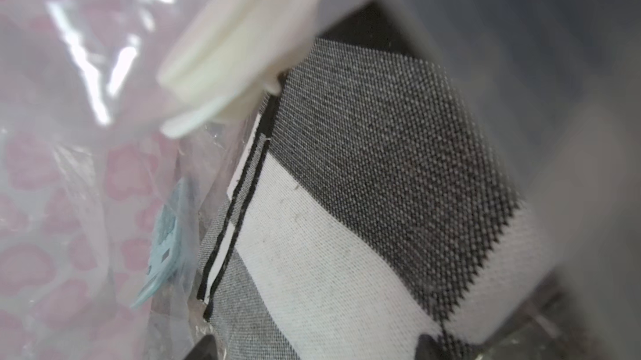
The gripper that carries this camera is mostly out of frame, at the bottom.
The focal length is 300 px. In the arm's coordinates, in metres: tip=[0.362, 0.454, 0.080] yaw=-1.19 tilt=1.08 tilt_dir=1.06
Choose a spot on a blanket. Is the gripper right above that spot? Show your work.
Blanket: at (351, 217)
Where the gripper would land: (416, 333)
Offset right in the image ≈ -0.033 m
Offset up in the image ≈ 0.053 m
Image right, in the arm's axes = (cos(yaw), sin(yaw)) = (cos(-1.19), sin(-1.19)) = (0.372, -0.928)
Image up, in the arm's axes = (-sin(yaw), cos(yaw)) = (0.928, 0.372)
Move = offset right * image right + offset up * image up = -0.033 * (0.372, -0.928) + 0.053 * (0.928, 0.372) = (0.037, 0.050) m
Goal = tip + move = (0.362, 0.454) + (0.037, 0.050) = (0.399, 0.504) m
Length of the move = sqrt(0.037^2 + 0.050^2) = 0.062 m
Lined up (within 0.02 m)? 0.062 >= 0.02, so no
